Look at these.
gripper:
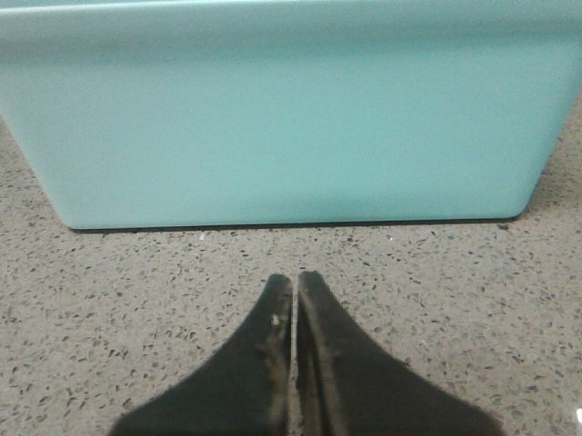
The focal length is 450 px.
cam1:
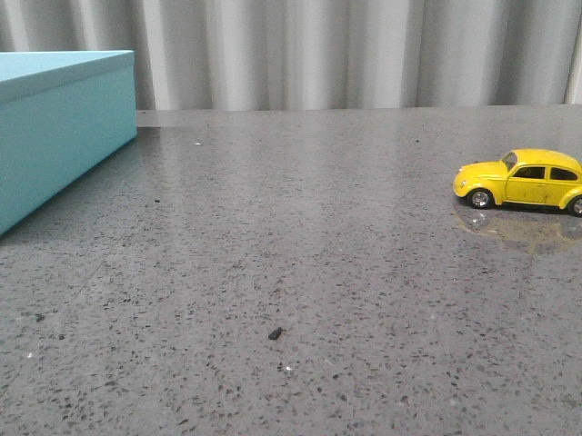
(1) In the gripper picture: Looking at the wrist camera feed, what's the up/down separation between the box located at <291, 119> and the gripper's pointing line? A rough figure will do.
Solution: 4 centimeters up in the wrist view.
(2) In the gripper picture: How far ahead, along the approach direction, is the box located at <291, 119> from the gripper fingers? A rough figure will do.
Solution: I'd say 8 centimeters.
